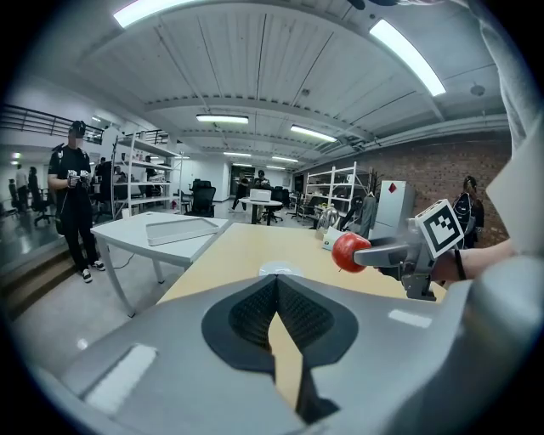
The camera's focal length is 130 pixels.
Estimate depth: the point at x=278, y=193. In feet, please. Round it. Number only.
14
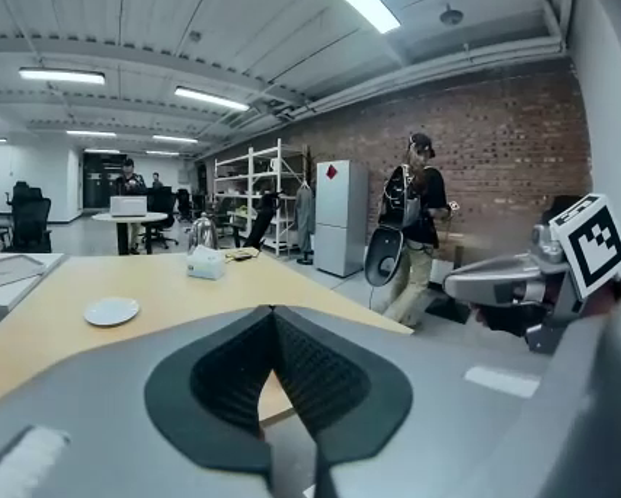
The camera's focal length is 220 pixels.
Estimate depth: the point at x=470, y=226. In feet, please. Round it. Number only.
8
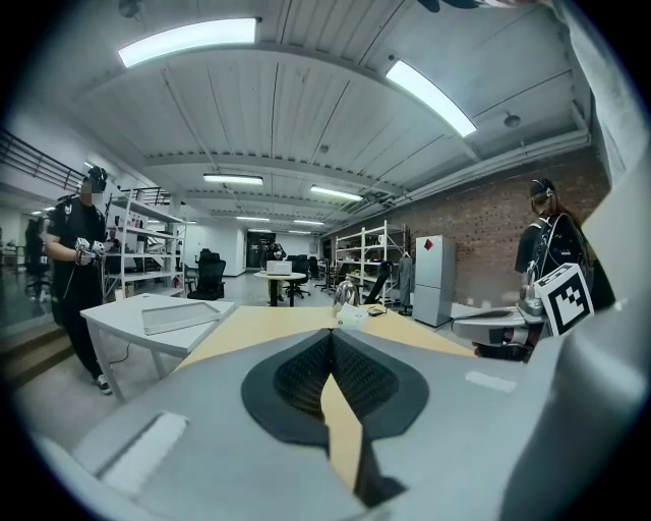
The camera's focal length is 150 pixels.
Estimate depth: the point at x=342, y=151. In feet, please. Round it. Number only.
7
